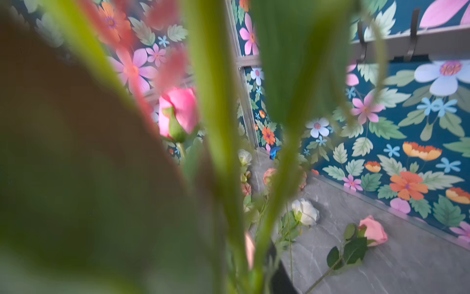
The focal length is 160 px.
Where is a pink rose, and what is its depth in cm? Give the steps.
Pixel: (374, 233)
Edge pixels: (364, 236), (381, 226)
Span in pixels = sqrt((381 - 364)^2 + (236 - 226)^2) = 20 px
Physical span: about 4.9 cm
Depth = focal length * physical span / span in pixels = 160 * 4.9 / 20 = 39.2 cm
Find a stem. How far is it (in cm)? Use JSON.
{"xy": [330, 270], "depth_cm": 36.4}
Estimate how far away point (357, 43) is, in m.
0.346
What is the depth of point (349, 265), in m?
0.375
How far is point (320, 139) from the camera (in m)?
0.560
